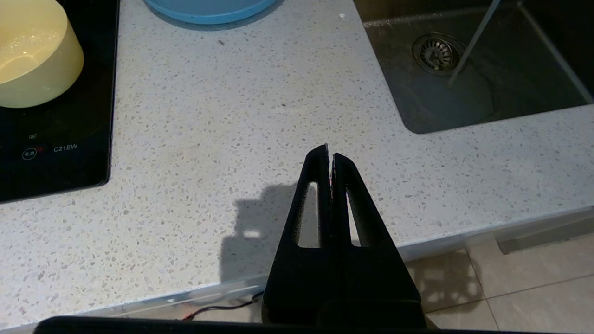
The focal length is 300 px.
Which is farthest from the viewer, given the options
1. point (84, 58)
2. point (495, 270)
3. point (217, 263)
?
point (495, 270)

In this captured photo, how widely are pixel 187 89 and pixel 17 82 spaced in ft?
0.46

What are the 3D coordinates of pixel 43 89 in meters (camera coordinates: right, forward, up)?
(-0.242, 0.286, 0.080)

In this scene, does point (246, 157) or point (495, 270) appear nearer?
point (246, 157)

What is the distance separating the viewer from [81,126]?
0.30 meters

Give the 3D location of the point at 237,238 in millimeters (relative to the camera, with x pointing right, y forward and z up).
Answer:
(-52, 260, -56)

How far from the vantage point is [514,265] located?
1.10 metres

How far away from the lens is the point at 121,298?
0.786ft

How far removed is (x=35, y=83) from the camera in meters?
0.28

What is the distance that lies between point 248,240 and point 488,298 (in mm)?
1122

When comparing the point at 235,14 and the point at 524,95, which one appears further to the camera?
the point at 524,95

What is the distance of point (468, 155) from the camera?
29.5 cm

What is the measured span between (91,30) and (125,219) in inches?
9.51

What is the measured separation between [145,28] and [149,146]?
160mm

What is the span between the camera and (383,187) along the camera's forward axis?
11.02 inches

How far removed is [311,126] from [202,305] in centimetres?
19.7

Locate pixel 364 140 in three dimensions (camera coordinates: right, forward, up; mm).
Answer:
(65, 299, 32)

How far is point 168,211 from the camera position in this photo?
269 mm

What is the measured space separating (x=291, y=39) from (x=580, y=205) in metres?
0.34

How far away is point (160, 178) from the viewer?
28.1cm

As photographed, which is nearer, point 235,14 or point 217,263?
point 217,263

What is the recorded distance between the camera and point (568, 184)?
284mm

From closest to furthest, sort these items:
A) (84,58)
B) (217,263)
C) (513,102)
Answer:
(217,263) → (84,58) → (513,102)
